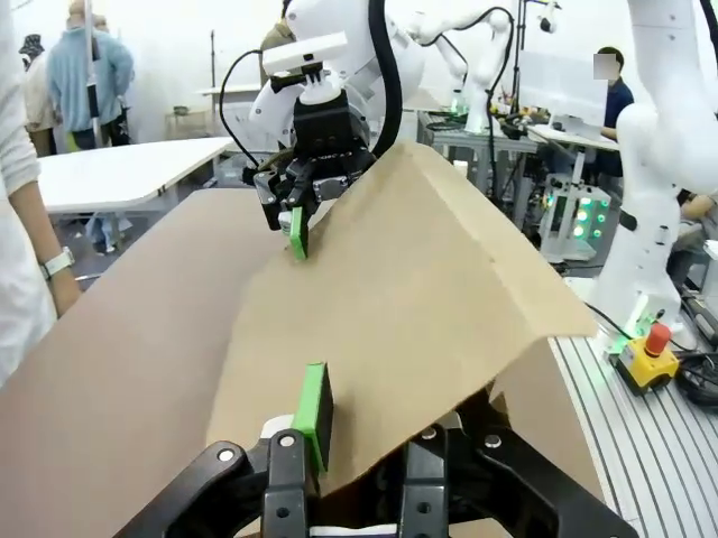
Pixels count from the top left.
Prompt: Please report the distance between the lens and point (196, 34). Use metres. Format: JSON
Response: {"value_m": 3.40}

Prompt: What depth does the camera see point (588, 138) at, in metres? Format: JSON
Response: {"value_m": 2.01}

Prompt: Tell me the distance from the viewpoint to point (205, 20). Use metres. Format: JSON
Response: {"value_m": 3.33}

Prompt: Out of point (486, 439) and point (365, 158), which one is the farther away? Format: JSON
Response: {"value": "point (365, 158)"}

